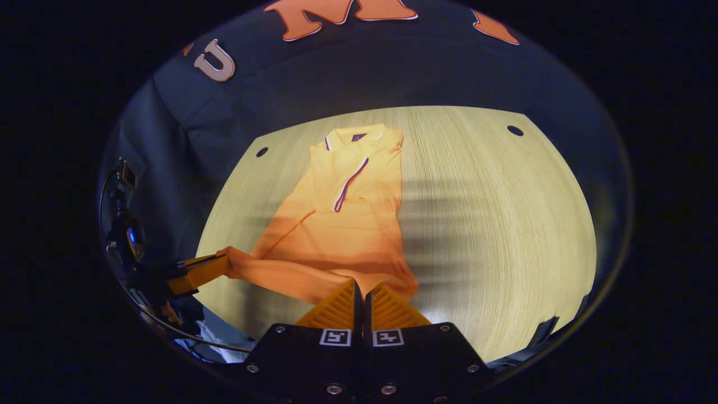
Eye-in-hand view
<question>What's the straight distance from point column 357, row 168 over to point column 408, row 86, in centimetres?</question>
<answer>36.8 cm</answer>
<question>How far back from the lens is point column 247, row 121, in centimetres?</question>
<answer>56.2 cm</answer>
<question>Estimate how far from the lens point column 357, row 168 is. Report lengths in centimetres.</question>
<answer>38.2 cm</answer>
<question>Next, the distance between point column 475, row 246 and point column 247, row 121. Report lengths in centimetres.</question>
<answer>87.0 cm</answer>
<question>How far back from the lens is point column 320, row 295, in centimetres?</question>
<answer>16.4 cm</answer>
<question>camera distance: point column 249, row 186 less than point column 475, row 246? True or false?</question>
<answer>False</answer>
<question>Judging from the image, how far is point column 320, row 295 from point column 345, row 248, in centimetres?</question>
<answer>13.2 cm</answer>
<question>Compute the depth of point column 408, row 86 in camera coordinates. Report lengths in centimetres.</question>
<answer>42.5 cm</answer>
